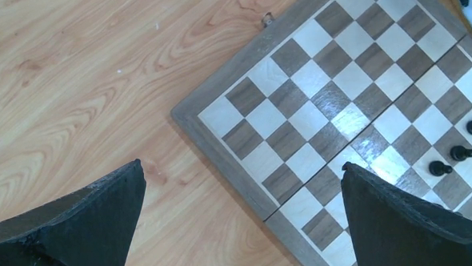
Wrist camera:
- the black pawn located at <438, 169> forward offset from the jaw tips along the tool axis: 10.1 centimeters
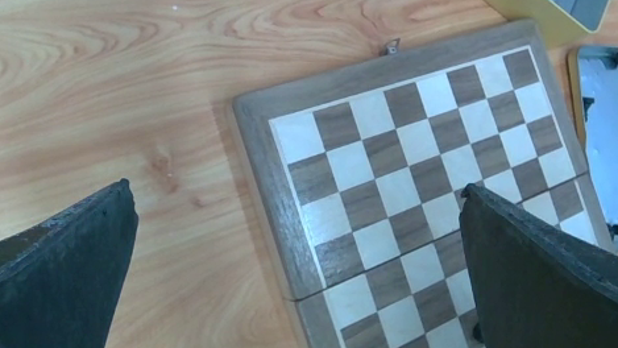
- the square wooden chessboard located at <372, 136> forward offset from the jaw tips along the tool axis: 18.0 centimeters
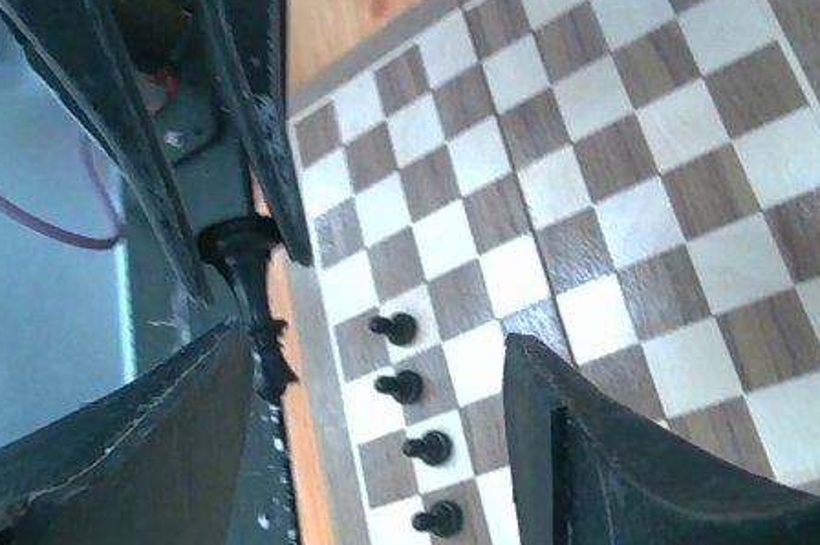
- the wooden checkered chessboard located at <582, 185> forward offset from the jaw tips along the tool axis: 15.5 centimeters
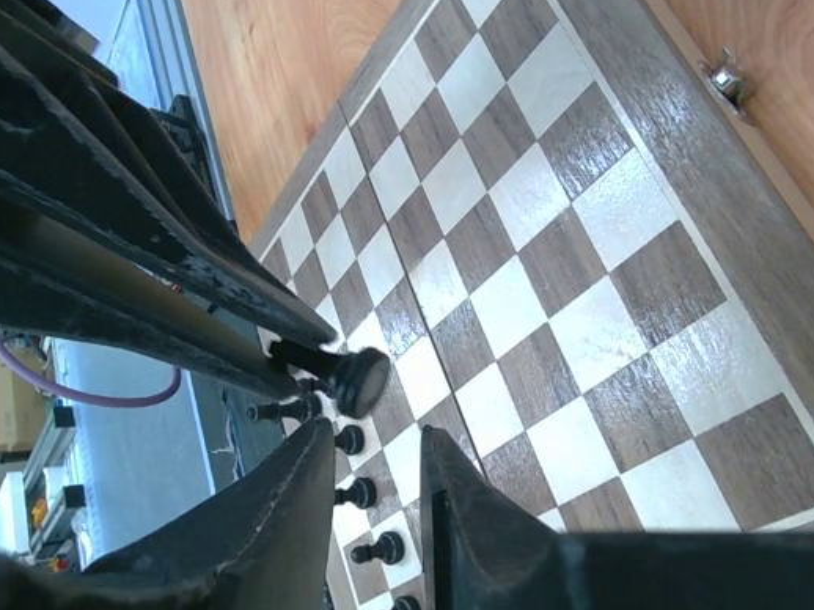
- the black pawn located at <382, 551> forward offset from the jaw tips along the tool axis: 5.1 centimeters
